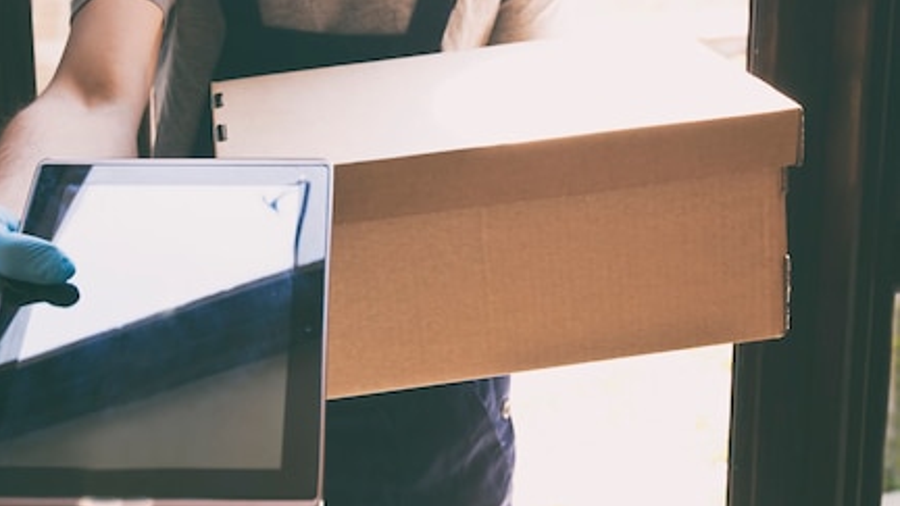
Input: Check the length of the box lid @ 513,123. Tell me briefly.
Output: Roughly 0.41 m at its longest.
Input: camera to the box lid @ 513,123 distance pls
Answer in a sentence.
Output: The depth is 1.36 m.
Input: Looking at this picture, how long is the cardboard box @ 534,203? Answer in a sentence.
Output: I'd guess 0.40 m.
